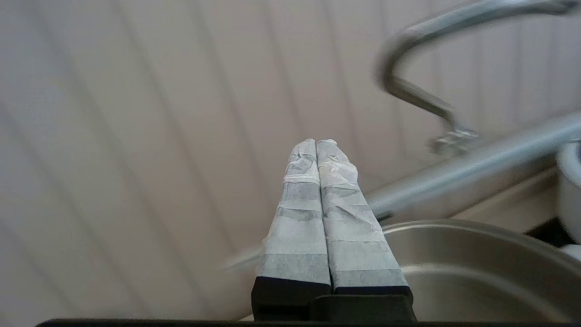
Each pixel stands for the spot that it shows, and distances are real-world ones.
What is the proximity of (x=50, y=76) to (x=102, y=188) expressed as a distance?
4.94 inches

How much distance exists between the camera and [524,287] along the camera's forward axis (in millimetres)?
337

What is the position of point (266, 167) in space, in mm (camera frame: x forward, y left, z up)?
(386, 33, 0)

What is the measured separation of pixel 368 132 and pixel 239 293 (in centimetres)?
30.8

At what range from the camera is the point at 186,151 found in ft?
1.151

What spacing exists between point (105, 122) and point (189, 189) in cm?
11.8

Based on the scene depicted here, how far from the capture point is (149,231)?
377mm

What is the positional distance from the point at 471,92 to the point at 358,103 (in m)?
0.178

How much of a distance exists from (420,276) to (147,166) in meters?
0.385

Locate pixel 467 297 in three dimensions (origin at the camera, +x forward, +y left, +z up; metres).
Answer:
(0.373, -0.224, -0.165)

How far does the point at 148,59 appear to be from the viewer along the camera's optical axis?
302 mm

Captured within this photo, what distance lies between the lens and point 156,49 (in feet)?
0.987

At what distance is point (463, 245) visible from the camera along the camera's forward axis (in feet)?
1.234

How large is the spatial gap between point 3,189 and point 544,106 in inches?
28.92

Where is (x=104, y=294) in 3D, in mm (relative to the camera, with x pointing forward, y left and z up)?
(391, 250, -170)

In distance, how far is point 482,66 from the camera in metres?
0.414

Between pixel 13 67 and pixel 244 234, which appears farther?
pixel 244 234

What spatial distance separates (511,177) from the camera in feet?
1.735

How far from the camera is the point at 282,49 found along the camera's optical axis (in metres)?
0.334

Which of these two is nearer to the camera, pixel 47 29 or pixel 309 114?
pixel 47 29

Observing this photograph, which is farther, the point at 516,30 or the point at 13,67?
the point at 516,30
